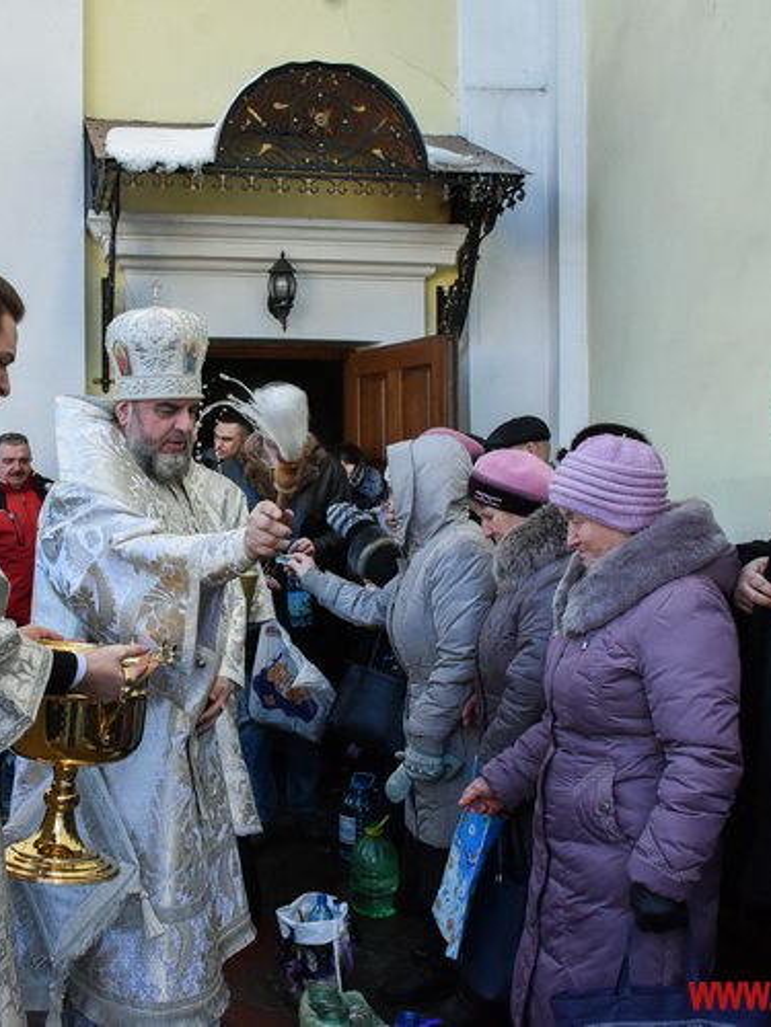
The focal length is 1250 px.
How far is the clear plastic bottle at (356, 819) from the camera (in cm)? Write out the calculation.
Opposite edges: (360, 771), (346, 857)
Physical size ≈ 36.2 cm
Size in pixels = sqrt((360 - 346)^2 + (857 - 771)^2) = 87 px
Distance = focal length * physical size / size in pixels = 1250 * 36.2 / 87 = 520.1 cm
